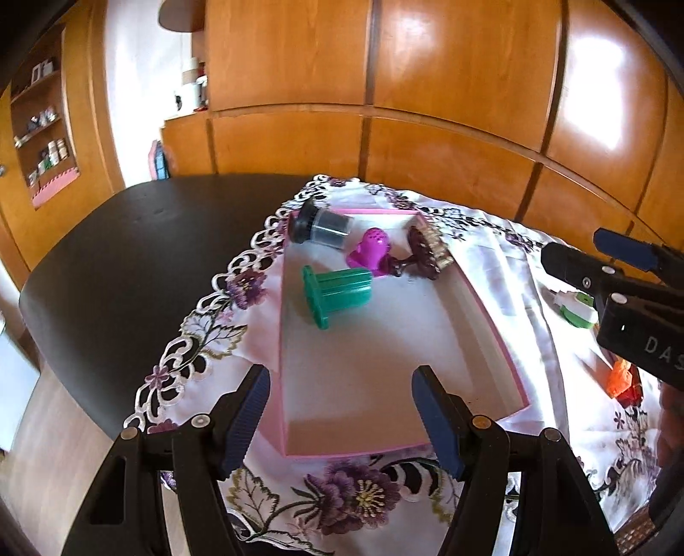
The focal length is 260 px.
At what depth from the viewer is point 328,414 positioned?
0.607ft

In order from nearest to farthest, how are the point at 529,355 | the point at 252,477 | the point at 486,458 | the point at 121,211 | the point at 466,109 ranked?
1. the point at 486,458
2. the point at 252,477
3. the point at 529,355
4. the point at 466,109
5. the point at 121,211

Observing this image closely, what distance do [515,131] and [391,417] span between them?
22.19 inches

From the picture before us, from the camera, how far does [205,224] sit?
1.263 feet

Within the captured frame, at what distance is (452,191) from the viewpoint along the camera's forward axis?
504mm

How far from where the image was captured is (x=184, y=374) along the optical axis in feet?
0.66

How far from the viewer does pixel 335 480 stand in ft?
0.50

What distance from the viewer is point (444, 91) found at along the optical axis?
1.166ft

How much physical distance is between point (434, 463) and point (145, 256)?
0.45m

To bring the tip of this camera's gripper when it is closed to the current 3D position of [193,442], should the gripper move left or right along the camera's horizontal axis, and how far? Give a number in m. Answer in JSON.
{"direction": "left", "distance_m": 0.043}

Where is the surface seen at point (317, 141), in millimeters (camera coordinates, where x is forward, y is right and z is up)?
(494, -48, 339)

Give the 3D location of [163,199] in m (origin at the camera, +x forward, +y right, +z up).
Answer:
(0.479, -0.412, 0.233)

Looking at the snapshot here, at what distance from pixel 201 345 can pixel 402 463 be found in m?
0.20

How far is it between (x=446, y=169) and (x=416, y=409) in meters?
0.49

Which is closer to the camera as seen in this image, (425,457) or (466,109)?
(425,457)

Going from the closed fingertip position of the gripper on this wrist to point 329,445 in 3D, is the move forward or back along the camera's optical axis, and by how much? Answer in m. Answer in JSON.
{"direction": "forward", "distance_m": 0.038}

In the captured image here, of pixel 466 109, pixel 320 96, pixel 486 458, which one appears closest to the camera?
pixel 486 458

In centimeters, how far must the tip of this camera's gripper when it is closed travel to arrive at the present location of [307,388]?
8.2

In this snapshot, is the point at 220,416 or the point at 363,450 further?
the point at 363,450

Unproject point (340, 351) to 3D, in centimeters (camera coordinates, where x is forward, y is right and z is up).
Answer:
(22.5, 0.1, -4.6)

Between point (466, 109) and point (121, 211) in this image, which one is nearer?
point (466, 109)

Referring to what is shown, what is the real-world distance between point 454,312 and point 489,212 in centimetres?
39.6

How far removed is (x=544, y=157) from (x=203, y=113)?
2.663 feet

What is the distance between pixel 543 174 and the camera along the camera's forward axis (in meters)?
0.40

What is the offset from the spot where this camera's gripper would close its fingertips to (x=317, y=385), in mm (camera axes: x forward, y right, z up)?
(71, -17, -34)

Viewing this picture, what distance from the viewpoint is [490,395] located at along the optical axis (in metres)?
0.19

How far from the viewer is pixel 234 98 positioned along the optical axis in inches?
17.18
